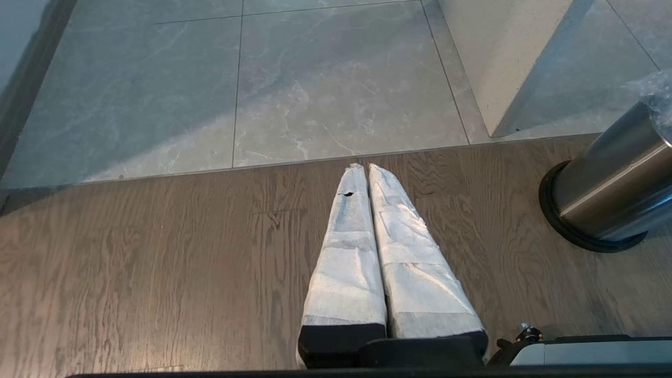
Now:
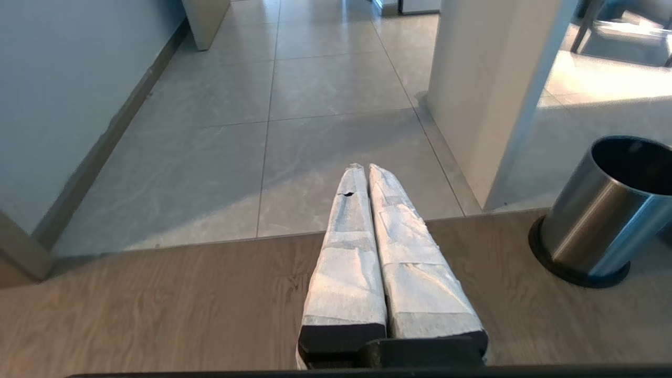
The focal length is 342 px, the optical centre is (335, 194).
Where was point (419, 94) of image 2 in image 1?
out of view
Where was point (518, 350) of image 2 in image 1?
[510, 297]
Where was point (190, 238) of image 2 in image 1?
[158, 168]
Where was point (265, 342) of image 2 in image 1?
[246, 286]
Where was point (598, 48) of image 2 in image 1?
out of view
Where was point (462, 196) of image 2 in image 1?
[468, 119]
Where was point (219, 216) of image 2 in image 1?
[189, 140]
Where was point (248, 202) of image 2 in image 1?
[221, 123]
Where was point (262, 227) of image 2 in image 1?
[238, 155]
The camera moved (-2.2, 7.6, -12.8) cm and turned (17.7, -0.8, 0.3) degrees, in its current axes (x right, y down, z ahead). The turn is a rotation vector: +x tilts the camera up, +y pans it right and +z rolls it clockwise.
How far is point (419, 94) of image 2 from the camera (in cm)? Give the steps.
In image 1: out of view, so can't triangulate
Depth by eye ≈ 151.2 cm
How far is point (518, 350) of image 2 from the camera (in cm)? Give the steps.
In image 1: (510, 297)
Lens distortion: small
Without the rotation = (510, 297) rotated by (-17.7, 0.8, -0.3) degrees = (546, 429)
Disparity in y = 429 − 350 = 79 px
Pixels from centre = 429 − 194 = 235 px
Depth = (focal length × move down − pixels from centre × move ahead) / disparity = (342 × 7.6 − 235 × (-12.8)) / 79 = (2599.2 − (-3008)) / 79 = 5607.2 / 79 = 71.0 cm
